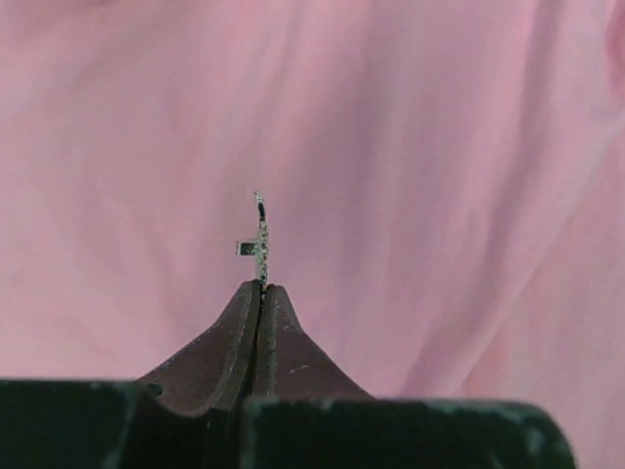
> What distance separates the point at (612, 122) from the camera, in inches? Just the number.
9.3
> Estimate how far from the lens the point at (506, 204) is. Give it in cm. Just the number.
23.8
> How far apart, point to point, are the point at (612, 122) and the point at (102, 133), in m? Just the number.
0.227
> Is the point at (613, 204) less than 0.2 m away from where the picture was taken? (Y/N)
N
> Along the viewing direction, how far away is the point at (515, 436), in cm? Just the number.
3.3
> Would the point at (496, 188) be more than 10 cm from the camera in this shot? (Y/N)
Y
